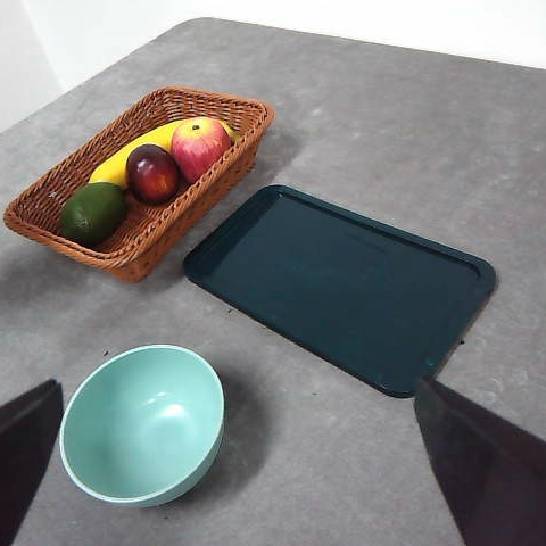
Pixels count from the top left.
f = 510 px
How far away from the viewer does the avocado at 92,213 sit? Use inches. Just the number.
21.4

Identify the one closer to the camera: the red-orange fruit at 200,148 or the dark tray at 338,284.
dark tray

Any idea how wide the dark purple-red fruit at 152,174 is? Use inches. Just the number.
2.3

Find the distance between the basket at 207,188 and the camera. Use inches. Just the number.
21.1

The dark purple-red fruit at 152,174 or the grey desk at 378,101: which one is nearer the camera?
dark purple-red fruit

